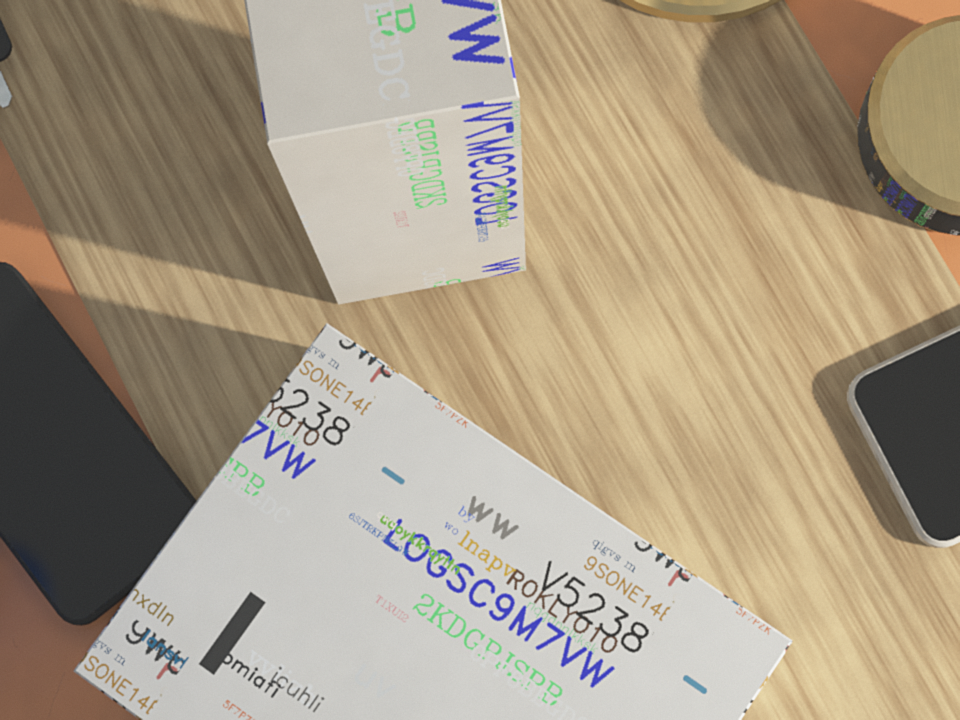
Find the depth of the box near (413, 581). Use cm. Answer: 69.9
If you measured straight from the spot at pixel (521, 43) to the spot at pixel (644, 602) with a ruler, what would you get in cm? Answer: 25.0
depth from camera for the spot at pixel (267, 512)
Use cm. Answer: 70.6
Determine whether the spot at pixel (644, 602) is positioned at a distance of less than 100 centimeters from the camera. True or false? Answer: True.
So how far away from us is the spot at pixel (378, 537) in this picture in cm? Answer: 70.3
depth from camera for the spot at pixel (910, 382)
Use cm. Answer: 75.9
